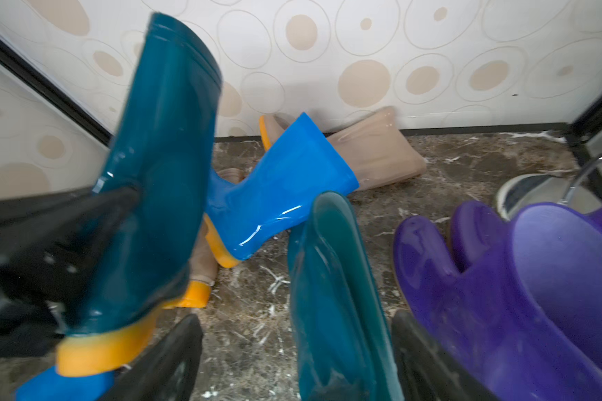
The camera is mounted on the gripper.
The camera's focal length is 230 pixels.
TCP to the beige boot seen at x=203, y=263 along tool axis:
26.1 cm
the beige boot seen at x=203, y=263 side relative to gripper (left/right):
left
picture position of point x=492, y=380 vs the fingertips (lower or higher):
lower
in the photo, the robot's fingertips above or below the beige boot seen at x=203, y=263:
below
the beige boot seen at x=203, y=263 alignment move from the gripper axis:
17.1 cm left, 21.0 cm down
